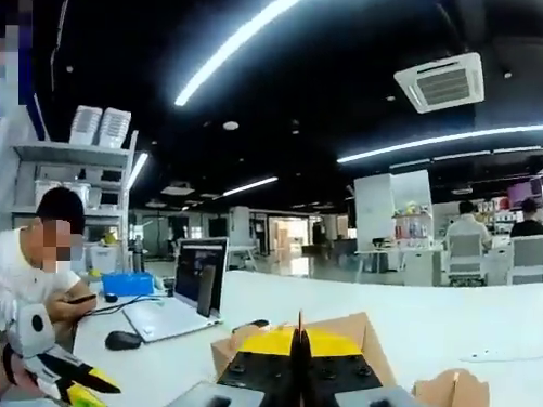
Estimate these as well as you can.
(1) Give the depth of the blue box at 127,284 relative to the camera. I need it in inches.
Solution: That's 34.2 in.
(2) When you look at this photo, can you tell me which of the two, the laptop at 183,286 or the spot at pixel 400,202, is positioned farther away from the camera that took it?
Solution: The spot at pixel 400,202 sits farther back.
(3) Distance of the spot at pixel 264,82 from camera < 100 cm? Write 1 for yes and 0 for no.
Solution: 0
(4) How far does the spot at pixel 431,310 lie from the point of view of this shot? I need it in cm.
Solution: I'd say 52.2 cm.
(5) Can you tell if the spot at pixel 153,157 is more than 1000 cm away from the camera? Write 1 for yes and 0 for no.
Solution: 0
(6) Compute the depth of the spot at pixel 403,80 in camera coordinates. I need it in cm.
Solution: The camera is 168.9 cm from the spot at pixel 403,80.
